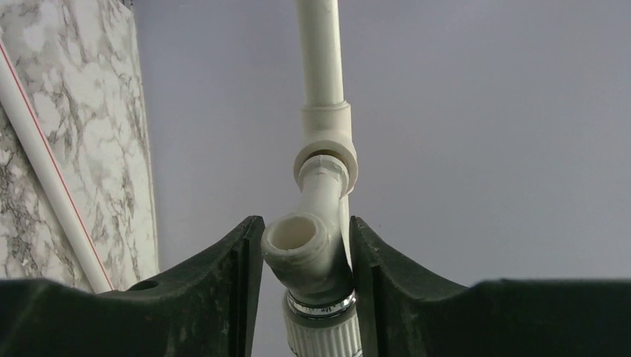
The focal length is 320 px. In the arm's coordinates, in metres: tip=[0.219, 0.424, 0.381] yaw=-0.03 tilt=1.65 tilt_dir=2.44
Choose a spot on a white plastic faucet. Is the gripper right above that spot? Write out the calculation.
White plastic faucet: pixel (305, 254)
Going straight down, the gripper lands: left of the picture
Error right in the picture ≈ 0.005 m
Error up in the picture ≈ -0.055 m
Picture right, in the arm's axes = (cos(yaw), sin(yaw)) = (cos(-0.03), sin(-0.03)) = (1.000, -0.030)
Picture up, in the arm's axes = (-sin(yaw), cos(yaw)) = (0.030, 1.000)
Move = error right × picture right + error up × picture up = 0.005 × (1.000, -0.030) + (-0.055) × (0.030, 1.000) = (0.003, -0.055) m
Target = tip + move = (0.219, 0.424) + (0.003, -0.055) = (0.222, 0.369) m
Length of the move = √(0.003² + (-0.055)²) = 0.055 m
Lined up (within 0.02 m)? 0.055 ≥ 0.02, so no
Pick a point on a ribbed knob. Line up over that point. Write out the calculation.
Ribbed knob: pixel (321, 338)
Going straight down, the gripper lands: left of the picture
Error right in the picture ≈ 0.045 m
Error up in the picture ≈ -0.022 m
Picture right, in the arm's axes = (cos(yaw), sin(yaw)) = (cos(-0.03), sin(-0.03)) = (1.000, -0.030)
Picture up, in the arm's axes = (-sin(yaw), cos(yaw)) = (0.030, 1.000)
Move = error right × picture right + error up × picture up = 0.045 × (1.000, -0.030) + (-0.022) × (0.030, 1.000) = (0.044, -0.023) m
Target = tip + move = (0.219, 0.424) + (0.044, -0.023) = (0.263, 0.401) m
Length of the move = √(0.044² + (-0.023)²) = 0.050 m
Lined up before moving (within 0.02 m)? 0.050 ≥ 0.02, so no
